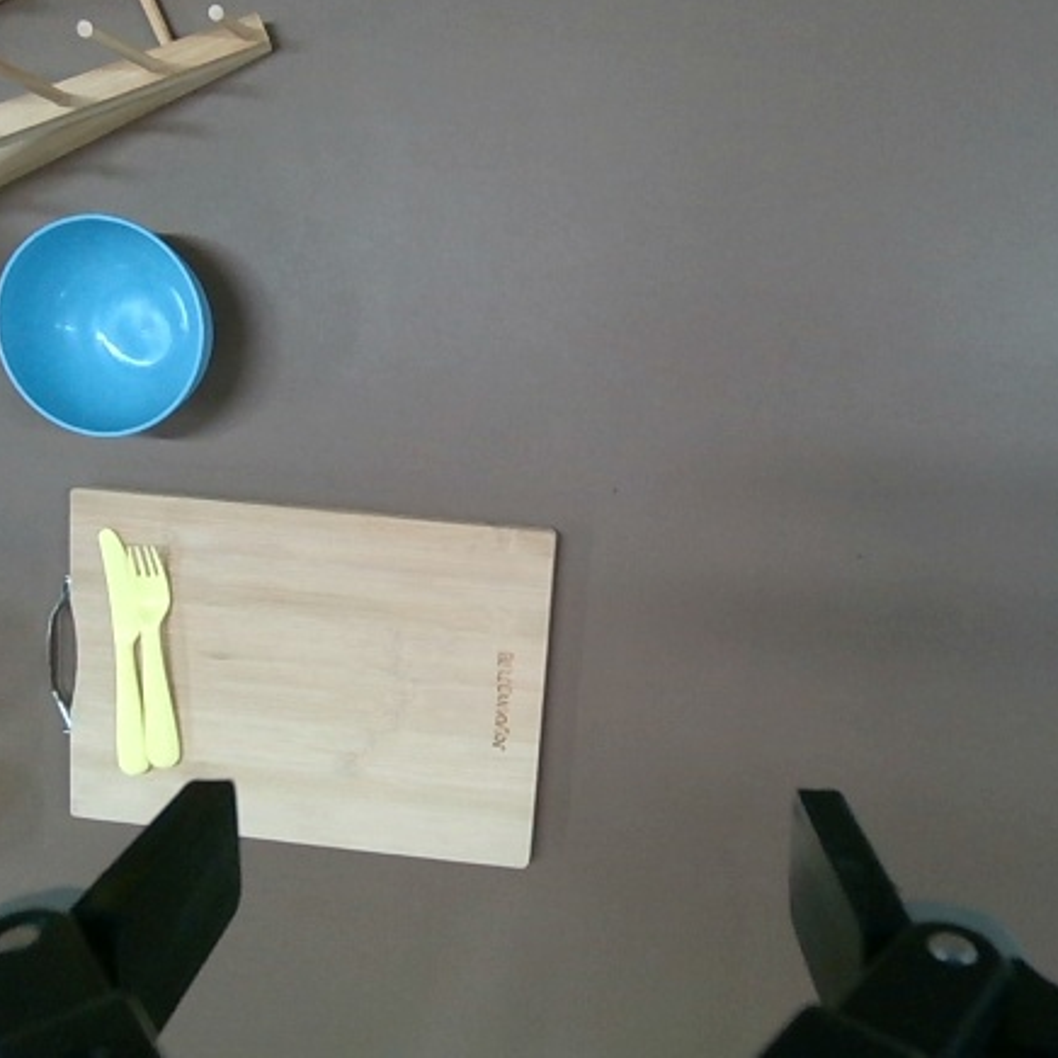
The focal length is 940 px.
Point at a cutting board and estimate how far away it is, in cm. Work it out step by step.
Pixel: (360, 656)
Endpoints: (78, 657), (542, 699)
Size in the image = √((542 − 78)² + (699 − 657)²) = 466 px
True size ≈ 32.4 cm
Distance = focal length × true size / size in the image = 940 × 32.4 / 466 = 65.4 cm
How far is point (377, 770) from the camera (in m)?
0.650
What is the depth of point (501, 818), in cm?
65.2
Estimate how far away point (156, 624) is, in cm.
63.8
